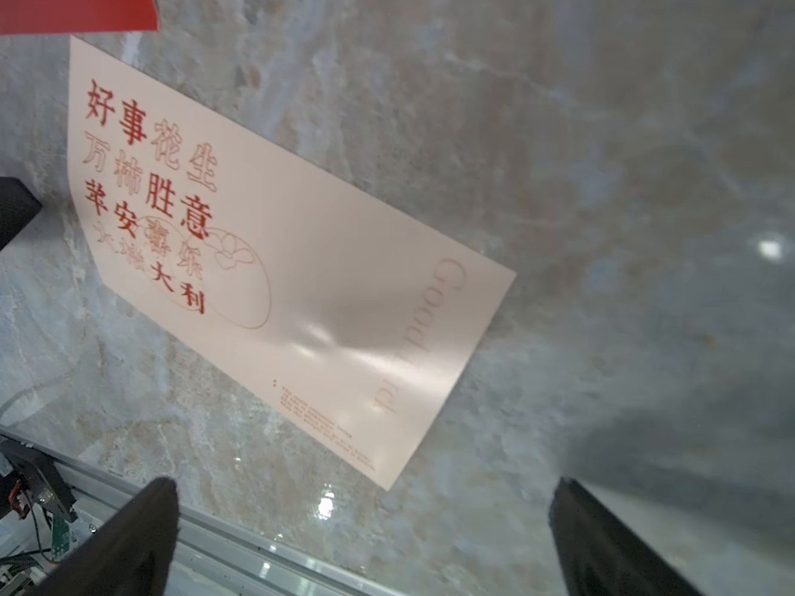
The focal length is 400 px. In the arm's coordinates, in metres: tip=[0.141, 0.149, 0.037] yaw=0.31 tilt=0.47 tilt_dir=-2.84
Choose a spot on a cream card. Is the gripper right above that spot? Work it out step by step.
Cream card: pixel (319, 294)
Going straight down, the gripper lands at: (419, 410)
Offset right in the picture ≈ -0.033 m
Offset up in the picture ≈ 0.029 m
Picture right, in the arm's axes = (cos(yaw), sin(yaw)) = (cos(0.31), sin(0.31)) = (0.952, 0.305)
Picture up, in the arm's axes = (-sin(yaw), cos(yaw)) = (-0.305, 0.952)
Move = offset right · picture right + offset up · picture up = -0.033 · (0.952, 0.305) + 0.029 · (-0.305, 0.952) = (-0.040, 0.018) m
Target = tip + move = (0.141, 0.149) + (-0.040, 0.018) = (0.101, 0.167) m
Distance to move = √((-0.040)² + 0.018²) = 0.044 m
Lined up (within 0.02 m)? 0.044 ≥ 0.02, so no
